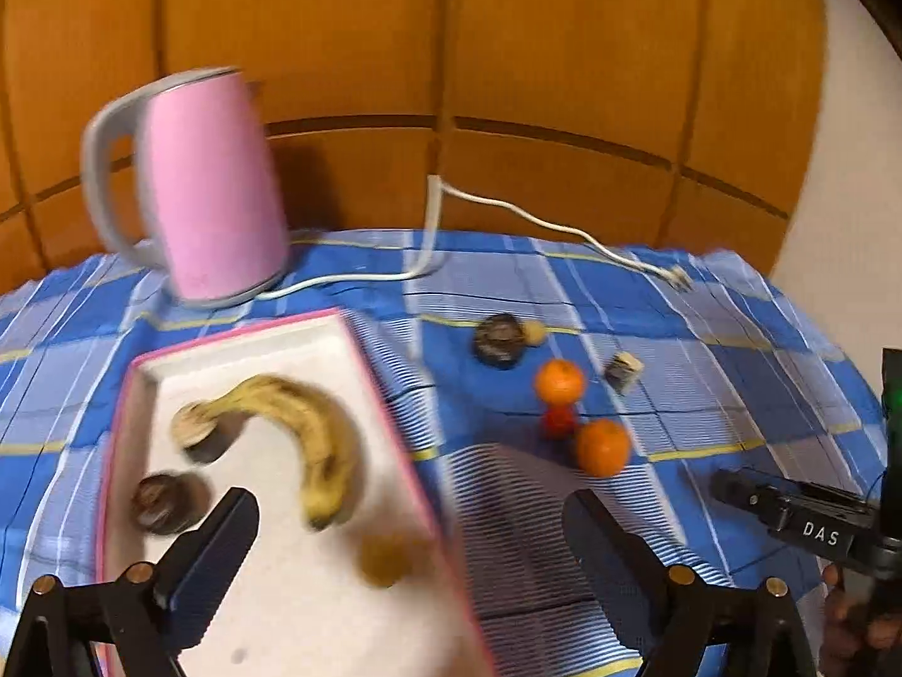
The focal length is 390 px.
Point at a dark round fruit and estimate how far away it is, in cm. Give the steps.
Location: (498, 339)
Endpoints: (472, 341), (525, 341)
Size in the image = 525 - 472 = 53 px
True size ≈ 4.4 cm
Distance from the camera = focal length · true size / size in the image = 390 · 4.4 / 53 = 32.4 cm
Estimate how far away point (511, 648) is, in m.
0.157
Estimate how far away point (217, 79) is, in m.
0.230
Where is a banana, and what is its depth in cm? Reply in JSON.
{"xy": [323, 430], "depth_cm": 22.2}
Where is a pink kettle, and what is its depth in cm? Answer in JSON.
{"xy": [207, 191], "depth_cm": 28.2}
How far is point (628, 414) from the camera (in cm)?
28.2
